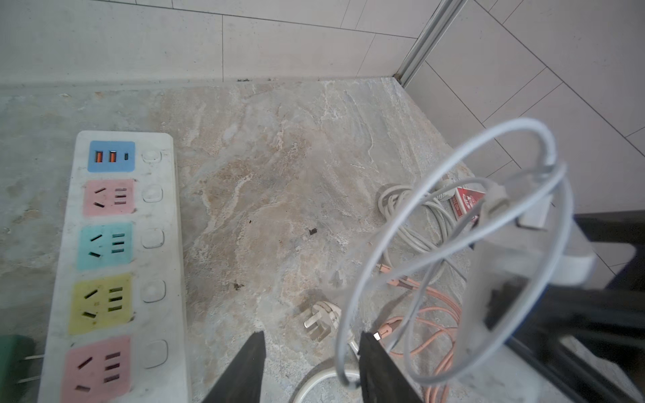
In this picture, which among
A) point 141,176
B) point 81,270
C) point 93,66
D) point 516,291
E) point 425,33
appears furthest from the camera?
point 425,33

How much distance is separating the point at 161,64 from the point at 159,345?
1.117 ft

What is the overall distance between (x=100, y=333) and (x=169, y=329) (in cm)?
4.2

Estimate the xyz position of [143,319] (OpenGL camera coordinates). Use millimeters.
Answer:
(-125, -73, -168)

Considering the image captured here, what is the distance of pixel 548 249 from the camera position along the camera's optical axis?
0.205ft

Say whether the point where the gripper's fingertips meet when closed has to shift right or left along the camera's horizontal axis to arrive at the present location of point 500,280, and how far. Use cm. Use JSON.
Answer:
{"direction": "right", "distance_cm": 5.8}

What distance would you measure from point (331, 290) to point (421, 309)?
12.6cm

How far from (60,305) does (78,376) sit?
47mm

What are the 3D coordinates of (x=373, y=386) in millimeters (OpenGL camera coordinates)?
(20, -53, -73)

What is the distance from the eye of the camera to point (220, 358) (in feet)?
0.648

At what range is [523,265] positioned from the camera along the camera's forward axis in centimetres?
6.4

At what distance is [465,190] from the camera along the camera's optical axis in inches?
16.09

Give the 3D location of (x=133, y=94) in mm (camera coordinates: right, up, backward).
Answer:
(-227, 144, -288)

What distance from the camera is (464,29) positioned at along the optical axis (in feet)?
1.580

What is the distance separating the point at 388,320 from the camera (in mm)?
254

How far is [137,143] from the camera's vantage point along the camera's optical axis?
22.7 centimetres

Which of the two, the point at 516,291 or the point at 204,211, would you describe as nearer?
the point at 516,291

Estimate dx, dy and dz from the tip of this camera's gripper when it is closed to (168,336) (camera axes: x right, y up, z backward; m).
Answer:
(-0.106, -0.034, -0.074)

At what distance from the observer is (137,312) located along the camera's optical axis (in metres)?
0.168

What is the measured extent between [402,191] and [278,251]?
21.8 cm

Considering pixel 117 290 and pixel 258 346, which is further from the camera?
pixel 117 290

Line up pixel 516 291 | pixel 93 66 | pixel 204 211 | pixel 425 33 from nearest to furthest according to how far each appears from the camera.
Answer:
pixel 516 291 → pixel 204 211 → pixel 93 66 → pixel 425 33

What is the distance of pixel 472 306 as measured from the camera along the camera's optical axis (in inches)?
2.98

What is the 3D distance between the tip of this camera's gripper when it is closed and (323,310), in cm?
13.0

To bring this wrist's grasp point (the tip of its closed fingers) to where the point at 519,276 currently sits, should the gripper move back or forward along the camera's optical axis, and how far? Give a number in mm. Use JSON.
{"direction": "back", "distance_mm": 29}

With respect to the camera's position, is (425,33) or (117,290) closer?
(117,290)

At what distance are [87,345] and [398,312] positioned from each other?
28.9 cm
